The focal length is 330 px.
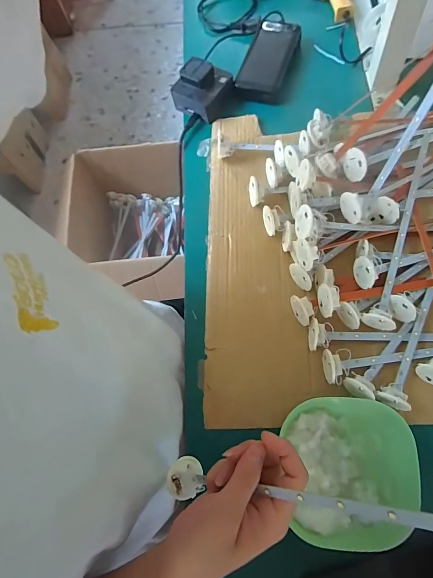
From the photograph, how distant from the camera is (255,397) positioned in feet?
1.23

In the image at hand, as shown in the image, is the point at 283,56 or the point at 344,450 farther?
the point at 283,56

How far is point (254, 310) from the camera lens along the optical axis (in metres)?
0.43

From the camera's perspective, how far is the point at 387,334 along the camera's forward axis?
37.5 cm

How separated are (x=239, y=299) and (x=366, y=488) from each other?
0.863 ft

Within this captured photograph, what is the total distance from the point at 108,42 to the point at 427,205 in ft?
7.03

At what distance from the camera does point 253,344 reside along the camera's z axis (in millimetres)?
407

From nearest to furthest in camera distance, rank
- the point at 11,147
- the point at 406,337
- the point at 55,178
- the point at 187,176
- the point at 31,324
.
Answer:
the point at 31,324 → the point at 406,337 → the point at 187,176 → the point at 11,147 → the point at 55,178

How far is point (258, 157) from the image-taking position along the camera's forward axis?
516 millimetres

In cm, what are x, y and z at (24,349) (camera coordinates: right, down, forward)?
(-11.4, 4.1, 22.2)

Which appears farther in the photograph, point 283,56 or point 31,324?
point 283,56

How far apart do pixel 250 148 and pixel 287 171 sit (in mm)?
71

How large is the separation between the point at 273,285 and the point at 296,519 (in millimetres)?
268

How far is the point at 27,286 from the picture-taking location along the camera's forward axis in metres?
0.23

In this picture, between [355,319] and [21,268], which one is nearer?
[21,268]

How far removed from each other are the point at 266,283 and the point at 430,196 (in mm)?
261

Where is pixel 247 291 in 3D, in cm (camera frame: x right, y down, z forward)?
(4.6, 1.0, 43.8)

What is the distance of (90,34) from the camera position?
2066mm

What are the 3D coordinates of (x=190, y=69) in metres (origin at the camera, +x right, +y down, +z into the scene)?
(-0.030, -0.324, 0.559)

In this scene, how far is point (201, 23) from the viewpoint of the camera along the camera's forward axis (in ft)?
2.24

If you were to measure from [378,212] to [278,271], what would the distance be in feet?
0.49

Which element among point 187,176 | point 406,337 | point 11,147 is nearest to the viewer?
point 406,337

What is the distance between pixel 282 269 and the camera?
438mm
